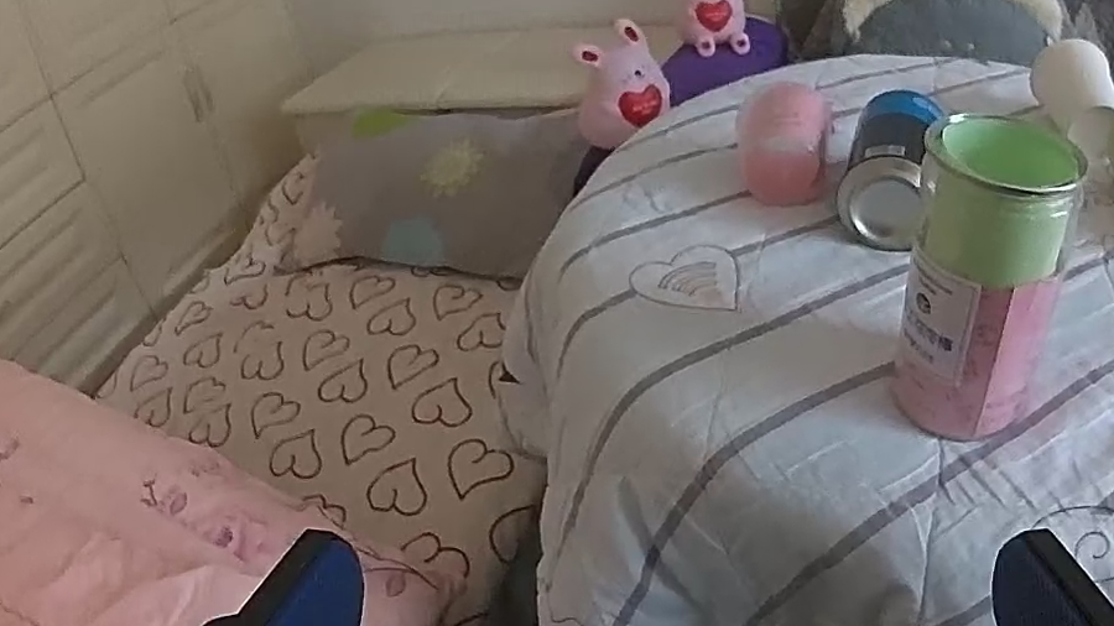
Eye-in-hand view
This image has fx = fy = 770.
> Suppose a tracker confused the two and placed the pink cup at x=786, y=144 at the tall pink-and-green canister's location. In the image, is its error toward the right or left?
right
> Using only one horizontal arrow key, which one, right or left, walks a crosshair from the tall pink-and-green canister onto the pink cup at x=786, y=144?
left
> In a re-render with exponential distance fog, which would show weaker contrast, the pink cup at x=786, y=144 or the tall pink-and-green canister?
the pink cup
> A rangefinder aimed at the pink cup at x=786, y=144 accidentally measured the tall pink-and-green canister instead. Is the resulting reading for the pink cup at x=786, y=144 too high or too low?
too low
